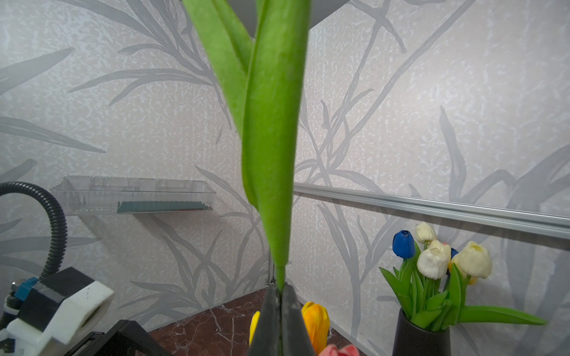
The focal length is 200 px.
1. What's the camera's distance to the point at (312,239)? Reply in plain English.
The point at (312,239) appears at a camera distance of 737 mm.
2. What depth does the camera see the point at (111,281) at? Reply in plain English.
Measured from the camera, the point at (111,281) is 579 mm away.
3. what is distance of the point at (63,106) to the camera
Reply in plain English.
The distance from the camera to the point at (63,106) is 500 mm.
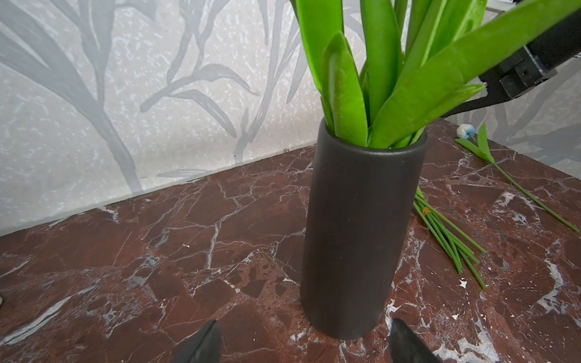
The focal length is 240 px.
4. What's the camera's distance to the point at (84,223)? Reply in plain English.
The point at (84,223) appears at a camera distance of 413 mm.
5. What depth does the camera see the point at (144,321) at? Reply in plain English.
Measured from the camera, the point at (144,321) is 285 mm away.
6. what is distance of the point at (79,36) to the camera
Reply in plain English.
The distance from the camera to the point at (79,36) is 370 mm.
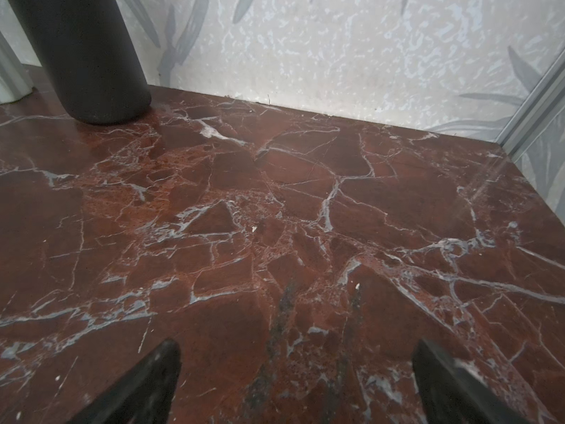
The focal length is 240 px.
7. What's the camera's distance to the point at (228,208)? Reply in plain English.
The point at (228,208) appears at a camera distance of 238 mm.
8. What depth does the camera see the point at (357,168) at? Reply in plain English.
Measured from the camera, the point at (357,168) is 294 mm away.
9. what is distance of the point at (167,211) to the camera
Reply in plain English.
The distance from the camera to the point at (167,211) is 231 mm.
